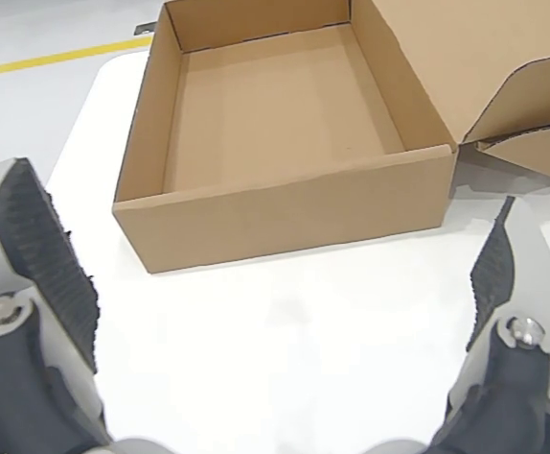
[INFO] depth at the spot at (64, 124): 175.8 cm
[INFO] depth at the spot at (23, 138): 174.1 cm
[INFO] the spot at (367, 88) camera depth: 42.1 cm
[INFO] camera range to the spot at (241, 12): 49.0 cm
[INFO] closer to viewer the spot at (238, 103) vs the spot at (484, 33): the spot at (484, 33)
